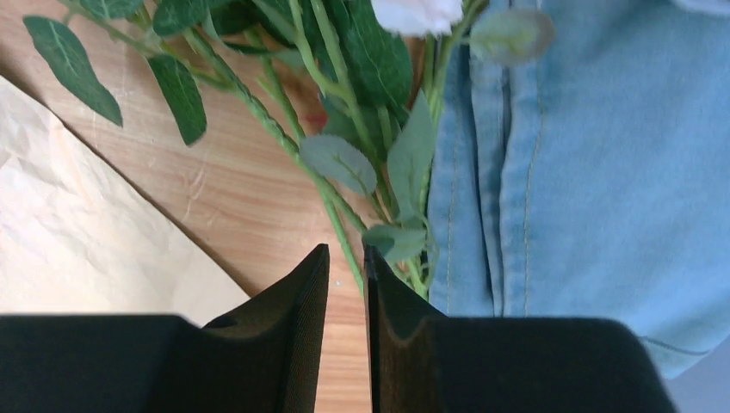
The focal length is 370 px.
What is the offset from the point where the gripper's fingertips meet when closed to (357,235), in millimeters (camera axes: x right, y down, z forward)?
(4, -3, 53)

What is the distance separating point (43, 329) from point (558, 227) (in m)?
0.19

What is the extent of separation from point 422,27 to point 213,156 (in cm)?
10.8

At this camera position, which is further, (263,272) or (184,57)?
(263,272)

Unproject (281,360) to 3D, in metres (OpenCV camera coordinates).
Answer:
(-0.014, 0.027, 0.065)

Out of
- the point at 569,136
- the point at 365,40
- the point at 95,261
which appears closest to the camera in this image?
the point at 365,40

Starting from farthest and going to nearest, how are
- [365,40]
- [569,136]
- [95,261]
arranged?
1. [95,261]
2. [569,136]
3. [365,40]

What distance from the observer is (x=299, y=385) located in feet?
0.27

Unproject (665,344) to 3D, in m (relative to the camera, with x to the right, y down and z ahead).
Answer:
(0.183, 0.085, 0.221)

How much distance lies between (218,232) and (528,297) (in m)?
0.16

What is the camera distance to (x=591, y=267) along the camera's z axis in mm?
183

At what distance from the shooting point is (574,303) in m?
0.19

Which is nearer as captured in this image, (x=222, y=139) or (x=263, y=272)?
(x=222, y=139)

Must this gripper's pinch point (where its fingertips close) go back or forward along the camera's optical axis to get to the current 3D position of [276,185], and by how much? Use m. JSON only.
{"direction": "forward", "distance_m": 0.034}

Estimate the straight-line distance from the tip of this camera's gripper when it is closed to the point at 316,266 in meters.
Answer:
0.04

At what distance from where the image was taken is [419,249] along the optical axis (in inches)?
6.88

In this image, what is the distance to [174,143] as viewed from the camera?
0.17 m

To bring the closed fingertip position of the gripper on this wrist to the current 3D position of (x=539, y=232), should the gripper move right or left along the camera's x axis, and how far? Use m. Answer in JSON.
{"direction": "right", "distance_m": 0.090}

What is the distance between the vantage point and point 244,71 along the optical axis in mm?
160

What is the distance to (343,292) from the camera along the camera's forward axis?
0.713 ft

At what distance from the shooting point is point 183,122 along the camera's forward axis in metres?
0.16

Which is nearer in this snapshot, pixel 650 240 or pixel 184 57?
pixel 184 57

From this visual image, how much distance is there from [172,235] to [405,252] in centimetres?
11.5

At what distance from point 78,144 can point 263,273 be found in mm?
104

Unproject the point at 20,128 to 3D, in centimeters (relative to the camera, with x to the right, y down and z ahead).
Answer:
(-14.2, -3.2, 15.3)

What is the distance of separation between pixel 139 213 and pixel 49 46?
7.5 cm

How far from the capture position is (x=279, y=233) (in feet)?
0.64
